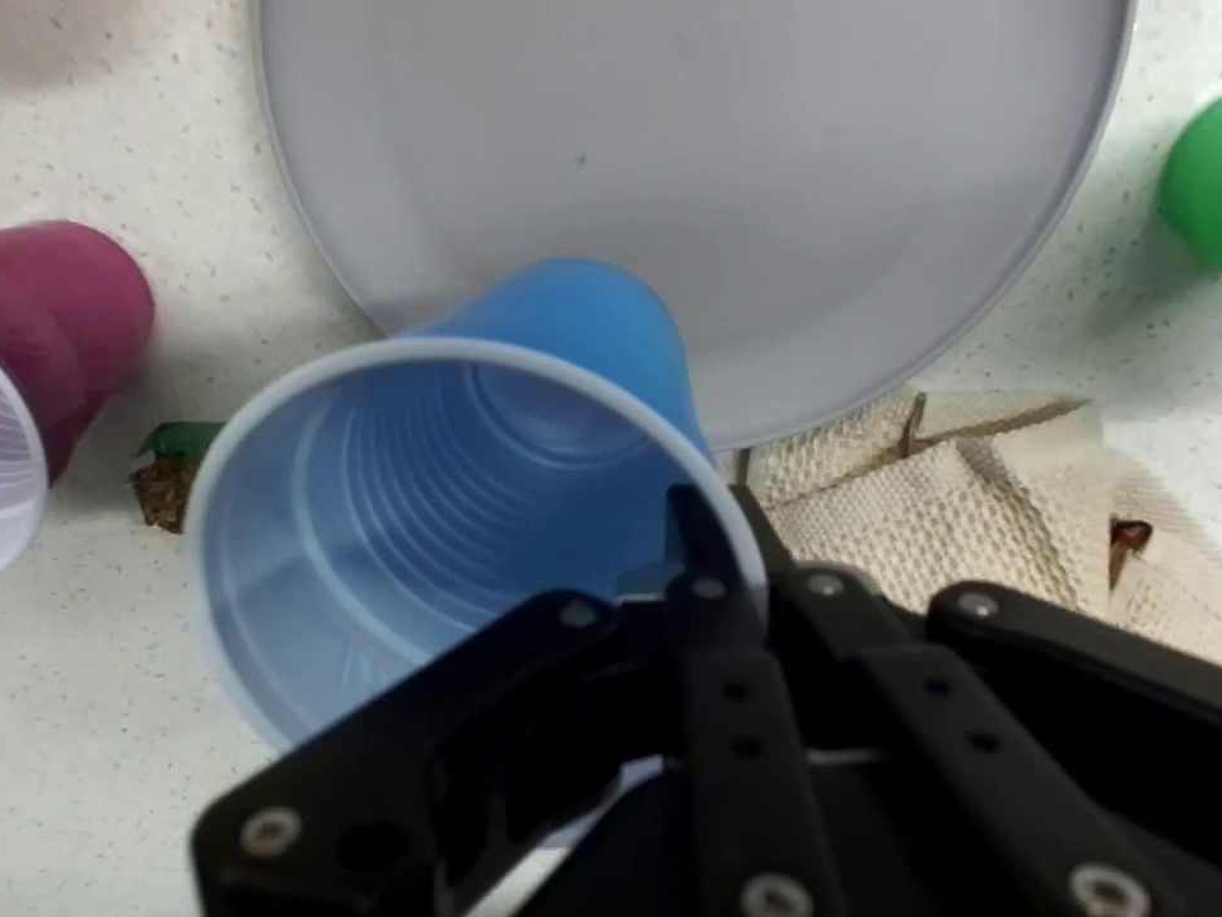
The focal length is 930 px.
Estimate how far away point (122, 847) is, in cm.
46.3
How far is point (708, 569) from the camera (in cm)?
13.3
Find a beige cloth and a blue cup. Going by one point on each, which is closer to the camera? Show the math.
Beige cloth: pixel (951, 488), depth: about 34.6 cm
Blue cup: pixel (358, 504), depth: about 20.2 cm
Depths: 20.2 < 34.6
Closer to the camera: blue cup
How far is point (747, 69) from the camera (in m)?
0.298
